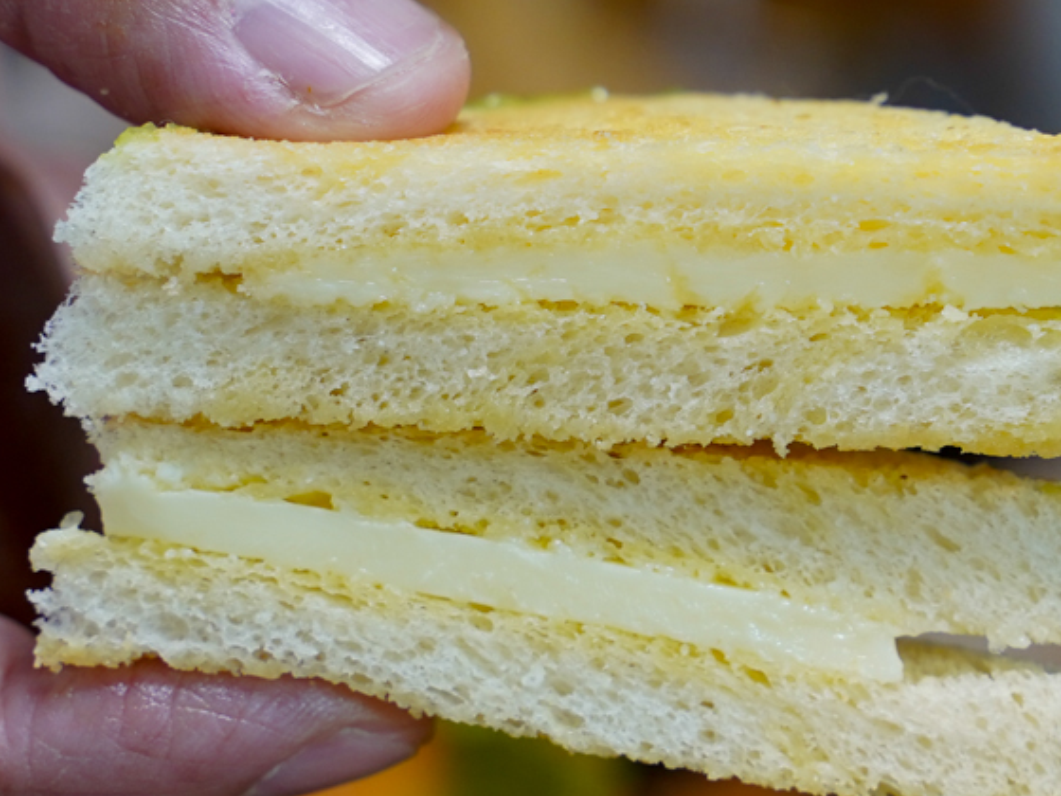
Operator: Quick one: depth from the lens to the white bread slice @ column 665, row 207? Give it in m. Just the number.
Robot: 0.14
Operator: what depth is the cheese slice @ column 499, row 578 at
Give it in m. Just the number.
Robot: 0.15
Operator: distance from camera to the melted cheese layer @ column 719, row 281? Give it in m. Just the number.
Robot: 0.15
